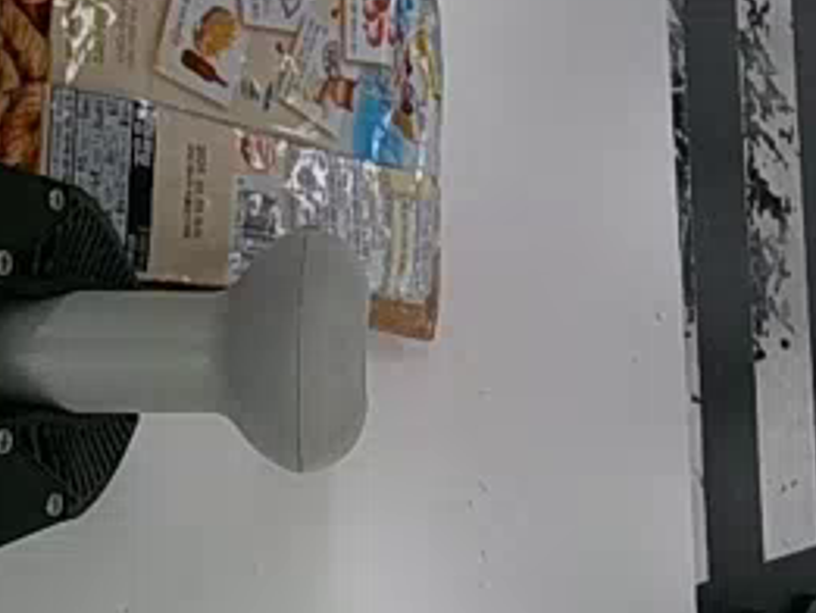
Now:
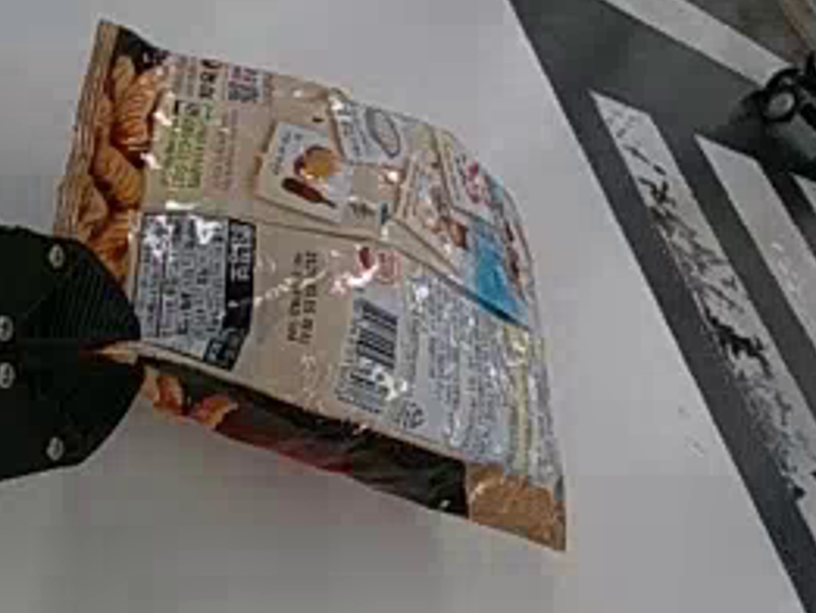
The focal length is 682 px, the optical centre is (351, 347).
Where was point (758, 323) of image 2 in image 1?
[796, 183]
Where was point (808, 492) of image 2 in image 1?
[768, 356]
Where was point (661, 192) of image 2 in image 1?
[758, 13]
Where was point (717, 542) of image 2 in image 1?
[643, 431]
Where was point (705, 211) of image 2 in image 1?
[796, 47]
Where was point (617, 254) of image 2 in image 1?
[658, 148]
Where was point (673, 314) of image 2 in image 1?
[715, 156]
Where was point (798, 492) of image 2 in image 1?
[759, 355]
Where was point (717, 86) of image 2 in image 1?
out of view
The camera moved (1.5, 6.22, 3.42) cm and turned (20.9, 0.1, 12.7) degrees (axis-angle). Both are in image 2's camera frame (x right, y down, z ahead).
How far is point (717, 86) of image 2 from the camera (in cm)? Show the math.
In image 1: out of view, so can't triangulate
Depth by eye ≈ 364.2 cm
